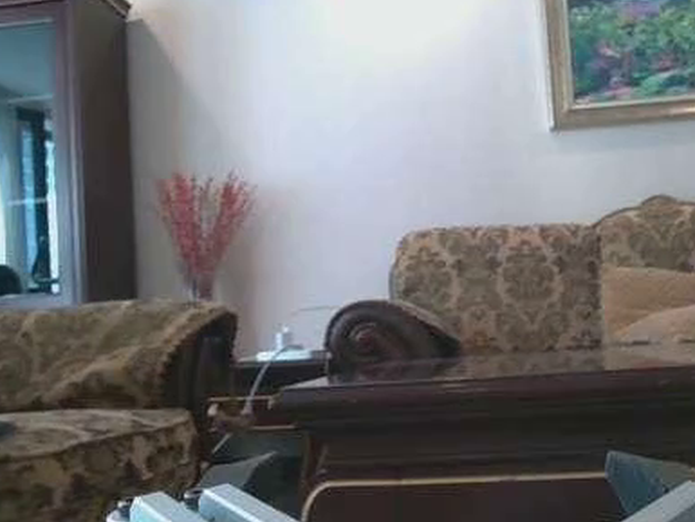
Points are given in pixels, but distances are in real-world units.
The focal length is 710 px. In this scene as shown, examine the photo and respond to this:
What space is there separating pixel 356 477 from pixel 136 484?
52.5cm

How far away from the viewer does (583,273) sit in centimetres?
250.0

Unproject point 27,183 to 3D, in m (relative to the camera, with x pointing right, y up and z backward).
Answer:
(-1.245, 0.300, -2.907)

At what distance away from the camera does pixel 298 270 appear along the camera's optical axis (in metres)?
3.04

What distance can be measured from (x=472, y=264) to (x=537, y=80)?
35.16 inches

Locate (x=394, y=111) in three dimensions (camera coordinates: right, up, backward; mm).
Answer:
(203, 629, -3036)

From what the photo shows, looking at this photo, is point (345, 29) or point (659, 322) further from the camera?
point (345, 29)

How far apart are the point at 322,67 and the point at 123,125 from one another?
2.928 feet

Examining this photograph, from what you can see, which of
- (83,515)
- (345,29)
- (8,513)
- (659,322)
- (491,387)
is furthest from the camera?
(345,29)

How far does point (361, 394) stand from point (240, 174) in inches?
98.79

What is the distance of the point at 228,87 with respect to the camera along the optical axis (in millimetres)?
3195

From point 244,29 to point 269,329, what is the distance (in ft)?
4.32

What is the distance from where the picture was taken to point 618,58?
2860 mm

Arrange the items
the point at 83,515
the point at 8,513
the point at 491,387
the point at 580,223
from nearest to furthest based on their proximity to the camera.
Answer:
the point at 491,387, the point at 8,513, the point at 83,515, the point at 580,223

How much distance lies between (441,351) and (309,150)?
1370 millimetres

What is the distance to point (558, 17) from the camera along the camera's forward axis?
2.92 meters

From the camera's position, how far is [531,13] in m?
2.96

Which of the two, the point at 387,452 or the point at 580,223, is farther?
the point at 580,223

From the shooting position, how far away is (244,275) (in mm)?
3078

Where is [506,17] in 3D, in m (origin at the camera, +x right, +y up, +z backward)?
(0.668, 1.017, -2.983)

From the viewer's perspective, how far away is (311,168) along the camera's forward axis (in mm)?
3079

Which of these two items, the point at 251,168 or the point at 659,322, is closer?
the point at 659,322

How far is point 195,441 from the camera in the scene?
4.569ft
